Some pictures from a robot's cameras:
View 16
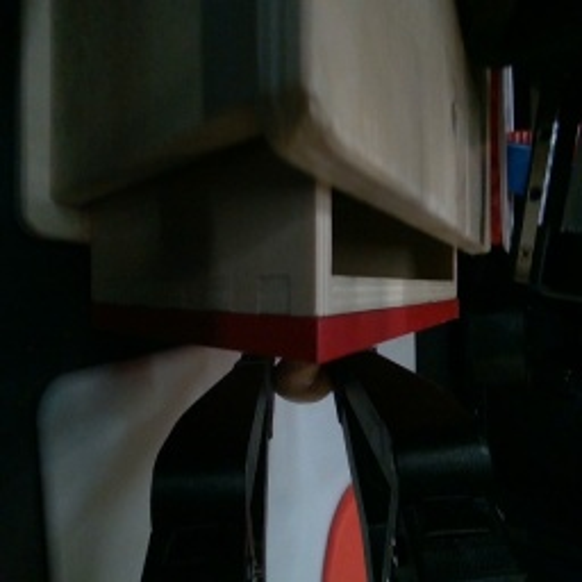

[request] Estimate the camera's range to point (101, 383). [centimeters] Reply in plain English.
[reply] The estimated depth of point (101, 383) from the camera is 12.3 cm.
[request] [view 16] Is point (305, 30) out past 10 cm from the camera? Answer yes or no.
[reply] no
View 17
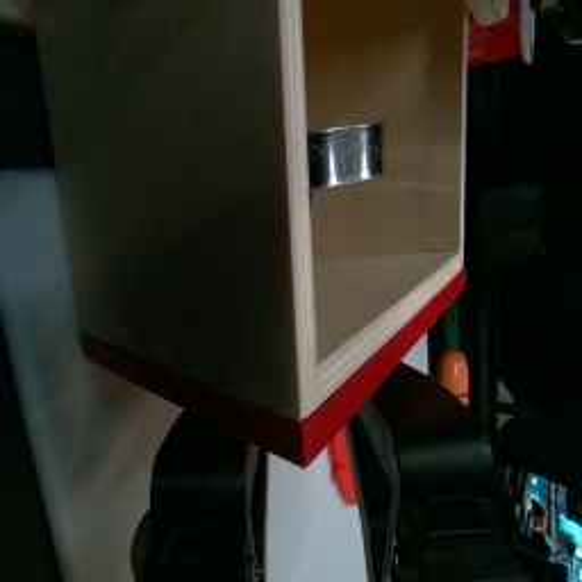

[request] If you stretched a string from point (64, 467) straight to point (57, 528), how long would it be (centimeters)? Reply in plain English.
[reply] In the real scene, point (64, 467) and point (57, 528) are separated by 1.5 cm, point to point.
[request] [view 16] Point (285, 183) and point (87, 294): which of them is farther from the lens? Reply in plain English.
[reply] Of point (285, 183) and point (87, 294), the one with the larger depth is point (87, 294).
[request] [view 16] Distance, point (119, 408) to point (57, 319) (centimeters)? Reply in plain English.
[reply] Straight-line distance, point (119, 408) to point (57, 319): 3.1 cm.
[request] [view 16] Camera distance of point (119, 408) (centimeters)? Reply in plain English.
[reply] The camera sees point (119, 408) at a depth of 12.8 cm.
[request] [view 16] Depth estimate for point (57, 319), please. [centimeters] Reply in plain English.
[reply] The estimated depth of point (57, 319) from the camera is 11.5 cm.
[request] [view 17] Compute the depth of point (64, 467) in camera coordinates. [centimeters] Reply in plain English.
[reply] The z-distance from the camera to point (64, 467) is 11.5 cm.
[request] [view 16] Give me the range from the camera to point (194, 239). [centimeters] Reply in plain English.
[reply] As far as I can tell, point (194, 239) is 8.7 cm from the camera.
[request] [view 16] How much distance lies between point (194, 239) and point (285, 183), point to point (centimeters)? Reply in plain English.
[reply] Between point (194, 239) and point (285, 183), the distance is 2.8 cm.
